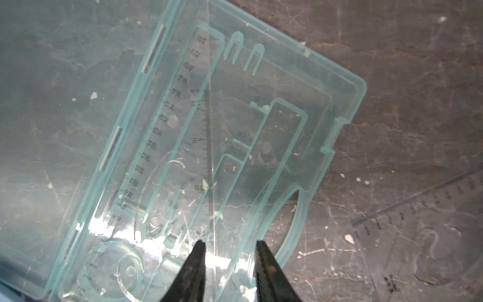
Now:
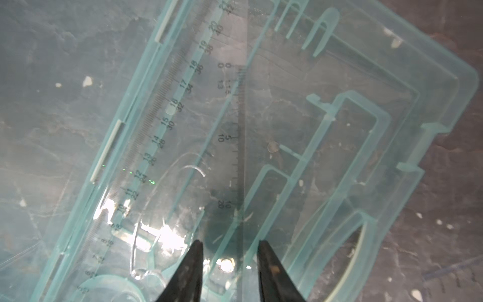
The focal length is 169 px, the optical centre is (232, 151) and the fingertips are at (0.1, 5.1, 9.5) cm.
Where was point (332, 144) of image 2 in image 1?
[270, 126]
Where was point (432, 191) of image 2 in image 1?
[349, 156]
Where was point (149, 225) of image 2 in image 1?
[145, 205]
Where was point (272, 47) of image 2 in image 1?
[223, 70]
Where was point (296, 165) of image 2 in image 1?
[246, 145]
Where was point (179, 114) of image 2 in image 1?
[165, 125]
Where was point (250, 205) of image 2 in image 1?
[216, 184]
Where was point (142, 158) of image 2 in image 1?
[140, 156]
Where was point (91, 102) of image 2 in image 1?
[96, 110]
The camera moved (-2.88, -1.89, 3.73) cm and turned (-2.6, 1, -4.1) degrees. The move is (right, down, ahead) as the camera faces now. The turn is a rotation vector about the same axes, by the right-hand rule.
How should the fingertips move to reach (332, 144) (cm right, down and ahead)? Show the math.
Same point in image 1: (270, 126)
Lens distortion: small
With the camera's turn undone = (270, 126) rotated by (2.6, -1, 4.1) degrees = (269, 121)
Disparity in x = 269 - 332 = -63 px
Pixels from centre = 269 - 232 = 37 px
Depth = (focal length · move right - pixels from centre · move ahead) / disparity = (169 · (-2.88) - 37 · 3.73) / (-63) = (-486.72 - 138.01) / (-63) = -624.73 / (-63) = 9.9 cm
Right of the camera = (x - centre x) · depth / focal length = (332 - 232) · 9.9 / 169 = 5.9 cm
Down from the camera = (y - centre y) · depth / focal length = (144 - 151) · 9.9 / 169 = -0.4 cm
From the fingertips = (right, down, depth) - fingertips = (5.9, -0.4, 9.9) - (0.1, 5.1, 9.5) = (5.8, -5.5, 0.4) cm
Between the fingers? no
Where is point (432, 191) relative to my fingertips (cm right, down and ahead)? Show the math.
Same point in image 1: (349, 156)
Lens distortion: small
With the camera's turn undone = (349, 156) rotated by (2.6, -1, 4.1) degrees = (344, 156)
Disparity in x = 344 - 432 = -88 px
Pixels from centre = 344 - 232 = 112 px
Depth = (focal length · move right - pixels from centre · move ahead) / disparity = (169 · (-2.88) - 112 · 3.73) / (-88) = (-486.72 - 417.76) / (-88) = -904.48 / (-88) = 10.3 cm
Right of the camera = (x - centre x) · depth / focal length = (432 - 232) · 10.3 / 169 = 12.2 cm
Down from the camera = (y - centre y) · depth / focal length = (191 - 151) · 10.3 / 169 = 2.4 cm
From the fingertips = (right, down, depth) - fingertips = (12.2, 2.4, 10.3) - (0.1, 5.1, 9.5) = (12.1, -2.7, 0.8) cm
Between the fingers? no
